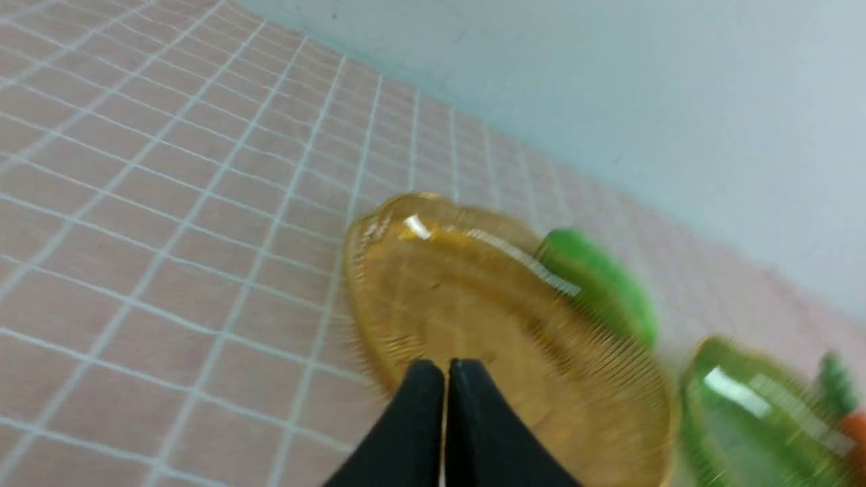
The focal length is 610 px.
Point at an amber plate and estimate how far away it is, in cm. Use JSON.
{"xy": [452, 298], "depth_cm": 42.4}
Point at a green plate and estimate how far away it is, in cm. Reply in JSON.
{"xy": [762, 438], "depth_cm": 49.4}
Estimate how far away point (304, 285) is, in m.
0.369
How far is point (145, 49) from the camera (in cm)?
51.8
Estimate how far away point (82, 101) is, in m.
0.424
